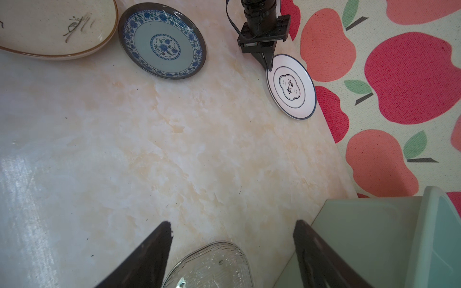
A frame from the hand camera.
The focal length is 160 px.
[request] After a quarter turn to the right, which edge would the cream plate near (47, 29) be closer to, the bottom or top?
(a) top (b) bottom
[reply] (a)
[request] Hit the cream plate near (47, 29) sideways toward the farthest side edge of the frame. Which way is that, left or right?
(a) left (b) right
[reply] (b)
